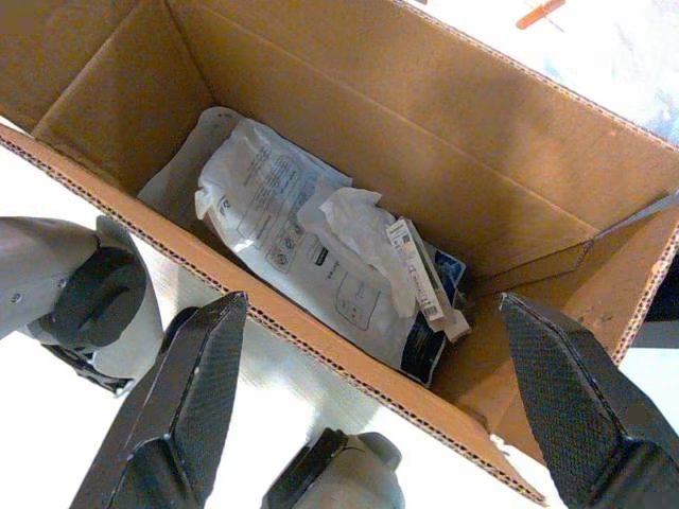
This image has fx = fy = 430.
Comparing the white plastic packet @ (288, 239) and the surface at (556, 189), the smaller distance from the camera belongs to the surface at (556, 189).
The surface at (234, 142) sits 48 cm from the camera.
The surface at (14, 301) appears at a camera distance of 26 cm.
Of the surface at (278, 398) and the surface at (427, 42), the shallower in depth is the surface at (427, 42).
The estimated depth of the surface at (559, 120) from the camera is 26 cm.
